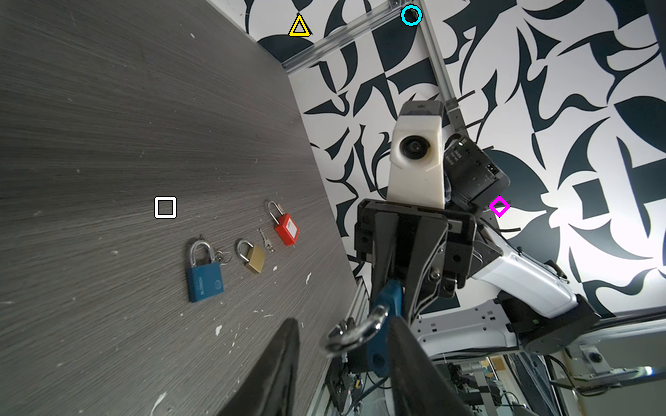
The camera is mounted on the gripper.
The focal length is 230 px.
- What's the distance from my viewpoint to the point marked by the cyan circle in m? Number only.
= 0.714
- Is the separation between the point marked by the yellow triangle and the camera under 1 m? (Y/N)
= Y
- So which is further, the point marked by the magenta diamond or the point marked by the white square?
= point marked by the magenta diamond
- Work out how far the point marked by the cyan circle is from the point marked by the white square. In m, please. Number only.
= 0.814
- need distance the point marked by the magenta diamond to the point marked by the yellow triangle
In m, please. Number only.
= 0.764
